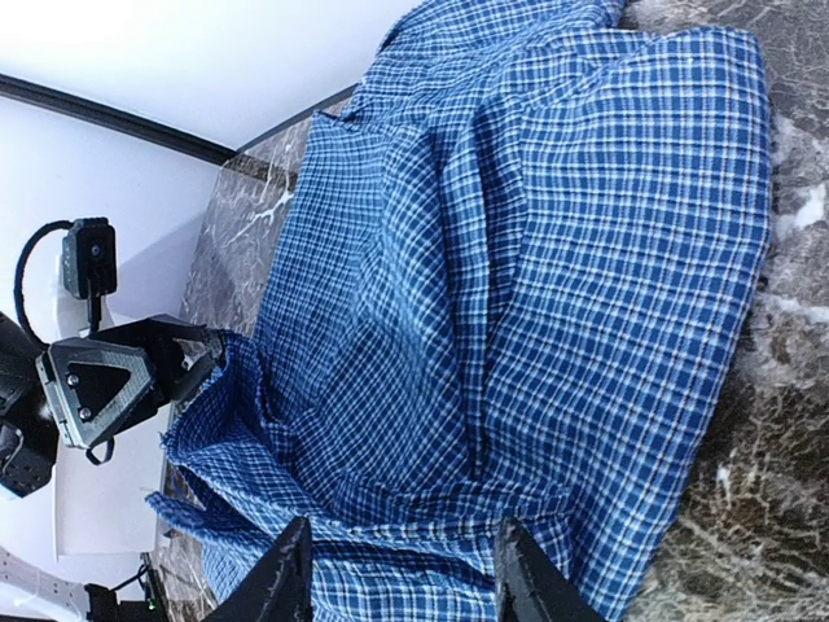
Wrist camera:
Input: The cloth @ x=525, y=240: still ahead of the fingertips after they advance 60 mm in the direction they face? (Y/N)
Output: Y
Input: What's the planar correction from the current tool axis to the cloth?
Output: Right: 46 mm, then up: 41 mm
